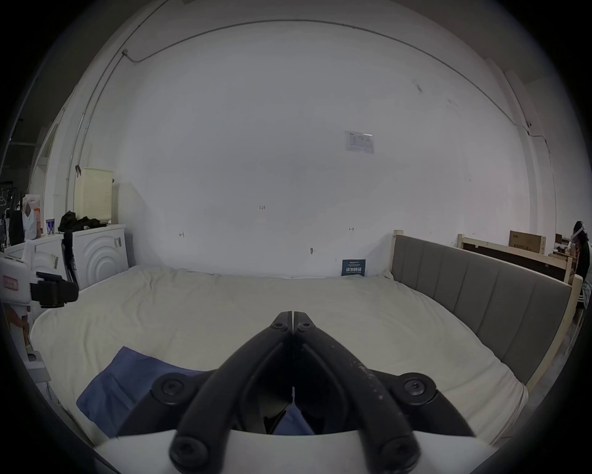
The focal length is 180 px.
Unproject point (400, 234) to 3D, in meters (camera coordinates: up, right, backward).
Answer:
(0.022, 0.733, -1.087)

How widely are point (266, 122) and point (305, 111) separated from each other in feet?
0.97

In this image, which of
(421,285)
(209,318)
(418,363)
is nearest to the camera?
(418,363)

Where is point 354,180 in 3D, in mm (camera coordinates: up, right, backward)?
(399, 408, -1138)

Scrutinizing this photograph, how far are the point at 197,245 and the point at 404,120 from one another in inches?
76.94

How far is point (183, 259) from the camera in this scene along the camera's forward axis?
1178 mm

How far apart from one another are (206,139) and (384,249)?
5.184ft

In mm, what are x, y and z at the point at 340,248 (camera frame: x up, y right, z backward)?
(-77, 311, -1193)

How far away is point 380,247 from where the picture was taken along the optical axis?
119.8 cm

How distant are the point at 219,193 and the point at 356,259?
42.53 inches

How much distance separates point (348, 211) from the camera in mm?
1164

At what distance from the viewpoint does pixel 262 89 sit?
1.03m

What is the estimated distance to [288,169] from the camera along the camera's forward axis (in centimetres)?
112.2

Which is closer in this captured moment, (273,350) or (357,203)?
(273,350)

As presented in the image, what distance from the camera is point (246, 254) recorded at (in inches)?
46.55

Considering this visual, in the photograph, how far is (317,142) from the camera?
1.10m

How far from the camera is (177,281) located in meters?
0.89

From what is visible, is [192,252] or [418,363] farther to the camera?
[192,252]

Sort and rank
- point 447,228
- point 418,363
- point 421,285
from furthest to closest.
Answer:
1. point 447,228
2. point 421,285
3. point 418,363

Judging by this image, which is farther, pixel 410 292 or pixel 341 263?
pixel 341 263

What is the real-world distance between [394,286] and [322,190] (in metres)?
0.77

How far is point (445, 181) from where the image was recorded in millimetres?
1137

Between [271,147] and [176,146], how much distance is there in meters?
0.80
